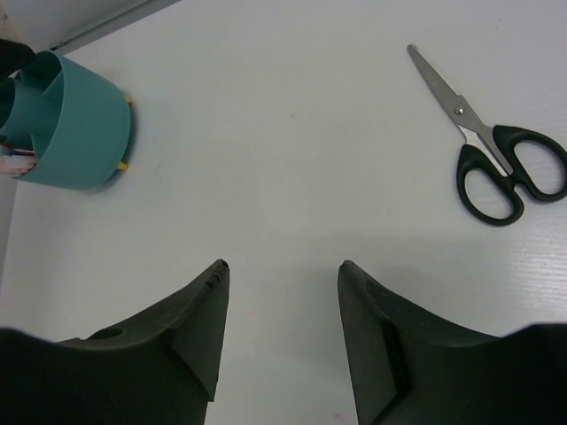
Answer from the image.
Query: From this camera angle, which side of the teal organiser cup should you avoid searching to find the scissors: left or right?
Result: Left
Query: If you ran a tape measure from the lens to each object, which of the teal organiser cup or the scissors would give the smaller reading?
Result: The scissors
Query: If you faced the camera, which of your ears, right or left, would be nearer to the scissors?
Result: Left
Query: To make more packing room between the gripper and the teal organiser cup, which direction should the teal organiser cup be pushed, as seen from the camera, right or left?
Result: Left
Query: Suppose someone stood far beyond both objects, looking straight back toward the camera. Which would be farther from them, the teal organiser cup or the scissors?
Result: The scissors
